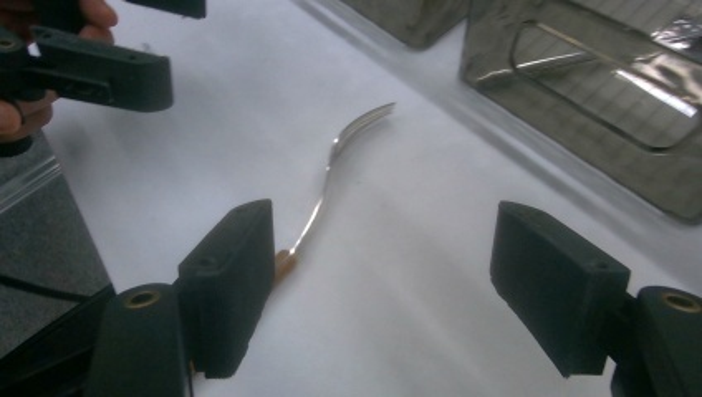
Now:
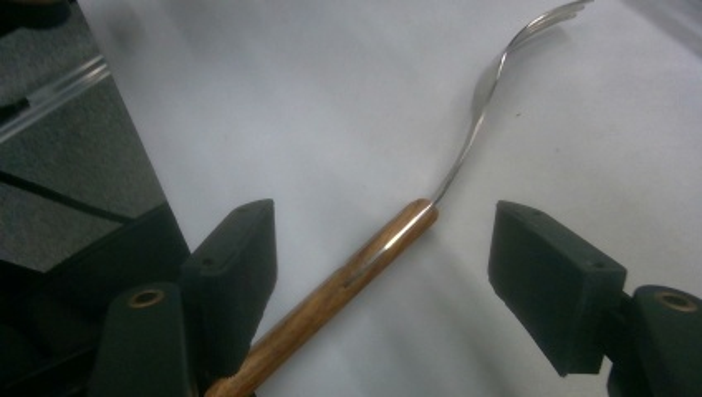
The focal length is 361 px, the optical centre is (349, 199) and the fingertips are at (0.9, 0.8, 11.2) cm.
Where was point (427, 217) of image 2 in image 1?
[286, 264]
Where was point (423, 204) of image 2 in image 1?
[284, 254]
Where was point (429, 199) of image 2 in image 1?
[290, 249]
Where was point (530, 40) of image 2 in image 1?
[366, 130]
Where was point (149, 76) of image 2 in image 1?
[94, 177]
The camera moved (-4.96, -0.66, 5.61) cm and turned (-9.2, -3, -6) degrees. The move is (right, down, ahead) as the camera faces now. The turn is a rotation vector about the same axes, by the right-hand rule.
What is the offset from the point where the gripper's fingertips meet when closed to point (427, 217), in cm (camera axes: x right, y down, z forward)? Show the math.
Match in image 1: (286, 264)
Lens distortion: small
Without the rotation = (286, 264) rotated by (9.2, 3, 6) degrees = (303, 199)
Parallax in x = 303 - 427 = -124 px
Pixels from centre = 303 - 349 = -46 px
Depth = (focal length × move right - pixels from centre × move ahead) / parallax = (361 × (-4.96) - (-46) × 5.61) / (-124) = (-1790.56 - (-258.06)) / (-124) = -1532.5 / (-124) = 12.4 cm
Right of the camera = (x - centre x) × depth / focal length = (427 - 349) × 12.4 / 361 = 2.7 cm
Down from the camera = (y - centre y) × depth / focal length = (217 - 199) × 12.4 / 361 = 0.6 cm
From the fingertips = (right, down, depth) - fingertips = (2.7, 0.6, 12.4) - (0.9, 0.8, 11.2) = (1.8, -0.2, 1.2) cm
Between the fingers? maybe
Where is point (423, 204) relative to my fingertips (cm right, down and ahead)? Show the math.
Match in image 1: (284, 254)
Lens distortion: small
Without the rotation = (284, 254) rotated by (9.2, 3, 6) degrees = (302, 190)
Parallax in x = 302 - 423 = -121 px
Pixels from centre = 302 - 349 = -47 px
Depth = (focal length × move right - pixels from centre × move ahead) / parallax = (361 × (-4.96) - (-47) × 5.61) / (-121) = (-1790.56 - (-263.67)) / (-121) = -1526.89 / (-121) = 12.6 cm
Right of the camera = (x - centre x) × depth / focal length = (423 - 349) × 12.6 / 361 = 2.6 cm
Down from the camera = (y - centre y) × depth / focal length = (204 - 199) × 12.6 / 361 = 0.2 cm
From the fingertips = (right, down, depth) - fingertips = (2.6, 0.2, 12.6) - (0.9, 0.8, 11.2) = (1.7, -0.6, 1.4) cm
Between the fingers? maybe
